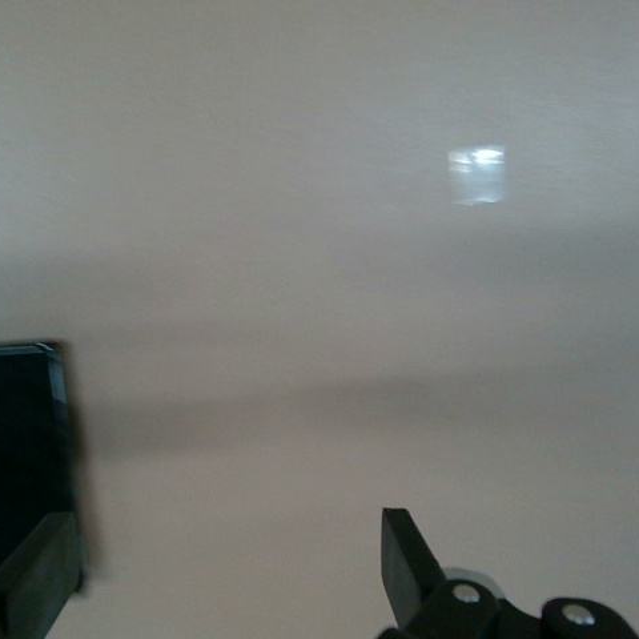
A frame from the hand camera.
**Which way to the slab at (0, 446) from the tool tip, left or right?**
left

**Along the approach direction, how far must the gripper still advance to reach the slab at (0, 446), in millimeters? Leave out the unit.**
124

